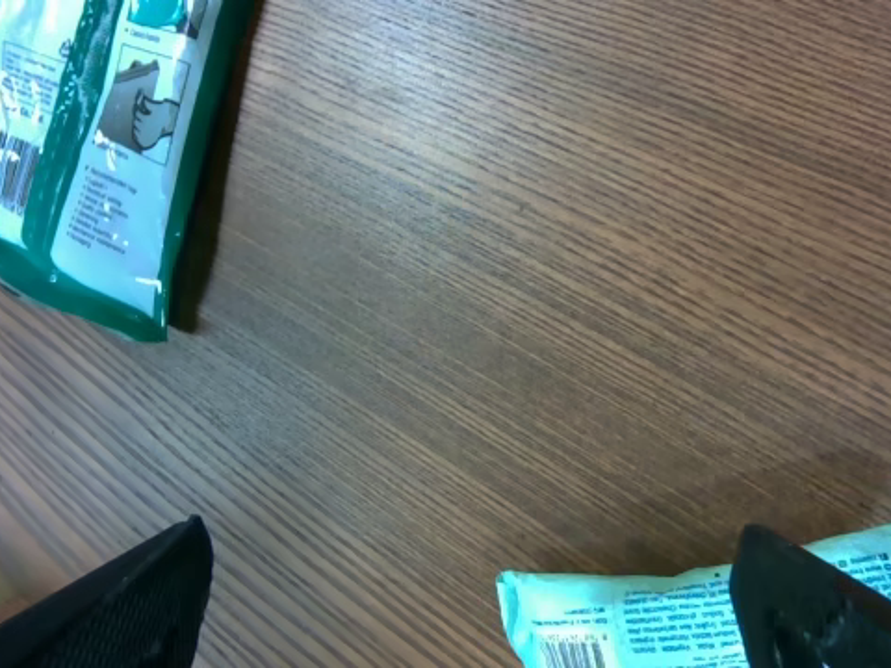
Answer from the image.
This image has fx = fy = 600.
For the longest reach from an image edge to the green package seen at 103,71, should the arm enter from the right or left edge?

right

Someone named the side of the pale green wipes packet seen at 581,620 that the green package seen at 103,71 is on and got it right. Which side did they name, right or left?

left

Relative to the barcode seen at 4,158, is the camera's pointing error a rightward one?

yes

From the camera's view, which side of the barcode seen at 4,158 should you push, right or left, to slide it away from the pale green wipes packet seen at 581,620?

right

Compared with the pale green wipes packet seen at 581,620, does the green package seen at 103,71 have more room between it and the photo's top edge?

no

